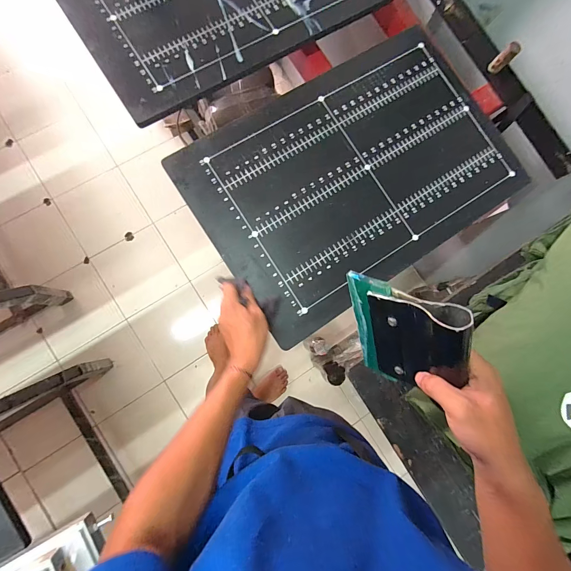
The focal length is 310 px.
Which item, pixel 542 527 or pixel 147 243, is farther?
pixel 147 243

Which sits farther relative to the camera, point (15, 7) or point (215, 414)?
point (15, 7)

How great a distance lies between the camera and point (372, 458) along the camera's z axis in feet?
1.545

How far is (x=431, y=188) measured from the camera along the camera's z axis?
0.597 meters

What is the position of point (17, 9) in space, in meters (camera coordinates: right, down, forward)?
(-1.337, -1.377, 1.540)

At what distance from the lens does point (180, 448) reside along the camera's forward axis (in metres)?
0.359

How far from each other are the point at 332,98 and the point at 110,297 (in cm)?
123.0

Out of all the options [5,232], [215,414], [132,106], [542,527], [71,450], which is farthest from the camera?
[71,450]

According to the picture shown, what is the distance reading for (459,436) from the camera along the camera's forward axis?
299 mm

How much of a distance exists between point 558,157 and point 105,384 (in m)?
1.653

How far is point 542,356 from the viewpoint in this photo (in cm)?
41.1

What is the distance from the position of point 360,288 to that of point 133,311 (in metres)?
1.283

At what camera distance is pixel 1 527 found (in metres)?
0.469

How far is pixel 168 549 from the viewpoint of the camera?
0.980 feet

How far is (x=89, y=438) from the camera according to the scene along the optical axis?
1222mm

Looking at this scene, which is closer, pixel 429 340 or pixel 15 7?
pixel 429 340

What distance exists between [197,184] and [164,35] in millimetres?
300

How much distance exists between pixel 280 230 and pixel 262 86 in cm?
78.2

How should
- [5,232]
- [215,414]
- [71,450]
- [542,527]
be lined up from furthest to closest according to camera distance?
1. [71,450]
2. [5,232]
3. [215,414]
4. [542,527]

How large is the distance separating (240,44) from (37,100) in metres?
1.448

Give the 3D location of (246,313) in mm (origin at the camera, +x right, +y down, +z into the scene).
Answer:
(-61, 44, 477)

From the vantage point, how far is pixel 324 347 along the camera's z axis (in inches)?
47.04

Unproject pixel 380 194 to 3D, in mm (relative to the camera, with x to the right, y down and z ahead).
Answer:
(180, -173, 586)
